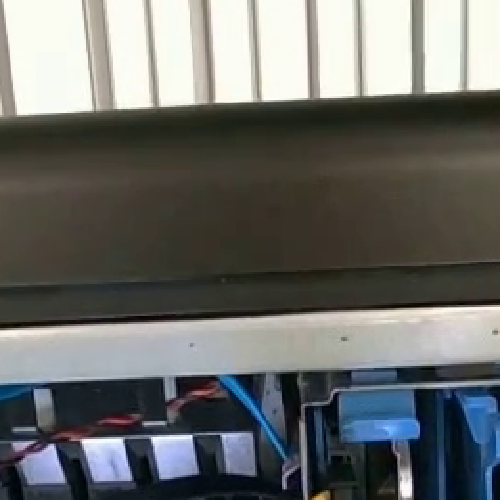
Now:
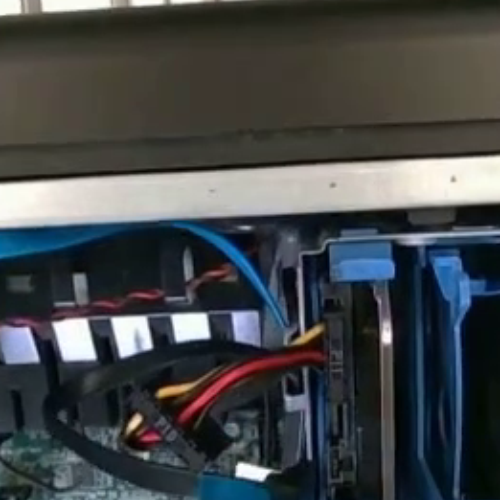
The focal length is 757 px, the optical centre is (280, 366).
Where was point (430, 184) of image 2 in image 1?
[465, 338]
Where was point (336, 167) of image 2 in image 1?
[349, 317]
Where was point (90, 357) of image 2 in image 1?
[60, 480]
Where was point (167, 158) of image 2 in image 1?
[137, 304]
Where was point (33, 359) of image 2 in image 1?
out of view
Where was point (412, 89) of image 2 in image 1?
[447, 222]
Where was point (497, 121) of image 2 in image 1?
out of view
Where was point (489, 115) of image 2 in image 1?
out of view
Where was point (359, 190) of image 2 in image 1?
[378, 345]
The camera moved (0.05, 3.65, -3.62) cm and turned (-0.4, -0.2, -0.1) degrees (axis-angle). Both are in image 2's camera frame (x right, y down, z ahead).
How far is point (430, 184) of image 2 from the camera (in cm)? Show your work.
Match in image 1: (465, 338)
Lens distortion: small
Corrected for the turn = (465, 338) rotated by (0.4, 0.2, 0.1) degrees = (468, 333)
Disparity in y = 333 - 184 = 149 px
Pixels from centre = 333 - 366 = -33 px
Depth = (focal length × move down - pixels from centre × move ahead) / disparity = (757 × 3.65 - (-33) × (-3.62)) / 149 = (2763.05 - 119.46) / 149 = 2643.59 / 149 = 17.7 cm
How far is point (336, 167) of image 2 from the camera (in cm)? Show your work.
Match in image 1: (349, 317)
Lens distortion: small
Corrected for the turn = (349, 317) rotated by (0.4, 0.2, 0.1) degrees = (352, 312)
Disparity in y = 312 - 167 = 145 px
Pixels from centre = 312 - 366 = -54 px
Depth = (focal length × move down - pixels from centre × move ahead) / disparity = (757 × 3.65 - (-54) × (-3.62)) / 145 = (2763.05 - 195.48) / 145 = 2567.57 / 145 = 17.7 cm
